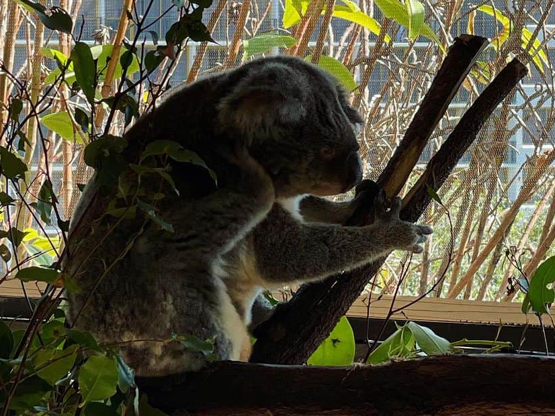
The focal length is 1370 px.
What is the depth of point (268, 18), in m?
2.58
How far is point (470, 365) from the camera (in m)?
1.56
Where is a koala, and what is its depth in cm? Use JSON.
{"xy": [229, 216], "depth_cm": 203.2}
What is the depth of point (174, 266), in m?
2.00
